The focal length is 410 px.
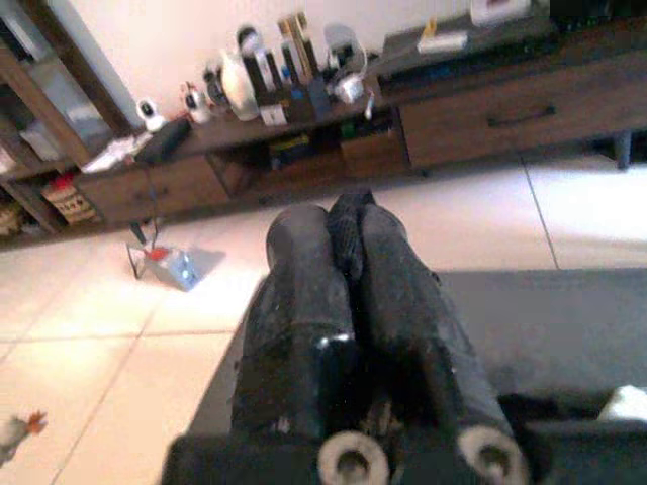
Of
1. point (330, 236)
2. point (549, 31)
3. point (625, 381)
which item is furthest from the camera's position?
point (549, 31)

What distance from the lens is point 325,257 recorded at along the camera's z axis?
0.219 ft

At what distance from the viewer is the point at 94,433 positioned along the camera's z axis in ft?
3.373

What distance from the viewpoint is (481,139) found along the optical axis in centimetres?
101.7

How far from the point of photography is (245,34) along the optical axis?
1260 millimetres

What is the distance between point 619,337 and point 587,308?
0.041m

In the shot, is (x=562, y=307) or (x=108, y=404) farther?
(x=108, y=404)

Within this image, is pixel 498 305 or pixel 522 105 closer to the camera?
pixel 498 305

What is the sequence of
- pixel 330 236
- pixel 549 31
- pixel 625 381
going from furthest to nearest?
pixel 549 31 > pixel 625 381 > pixel 330 236

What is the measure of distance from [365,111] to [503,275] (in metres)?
0.658

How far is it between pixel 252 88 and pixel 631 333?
1.083 meters

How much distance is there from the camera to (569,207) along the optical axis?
40.24 inches

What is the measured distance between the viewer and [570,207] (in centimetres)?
102.1

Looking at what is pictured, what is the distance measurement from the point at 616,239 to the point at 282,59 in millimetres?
1008

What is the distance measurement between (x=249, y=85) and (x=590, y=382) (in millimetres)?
1098

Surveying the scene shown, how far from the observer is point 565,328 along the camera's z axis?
0.412 metres

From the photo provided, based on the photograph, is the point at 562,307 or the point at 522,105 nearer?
the point at 562,307

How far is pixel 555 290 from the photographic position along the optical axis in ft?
1.479

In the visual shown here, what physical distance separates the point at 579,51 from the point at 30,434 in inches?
65.45

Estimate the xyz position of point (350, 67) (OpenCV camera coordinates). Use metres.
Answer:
(0.089, -0.485, 1.140)

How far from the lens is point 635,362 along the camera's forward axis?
0.370 meters

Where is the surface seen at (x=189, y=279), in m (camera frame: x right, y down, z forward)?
(-0.418, 0.130, 1.315)

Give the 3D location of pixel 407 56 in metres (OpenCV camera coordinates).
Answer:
(0.234, -0.479, 1.054)
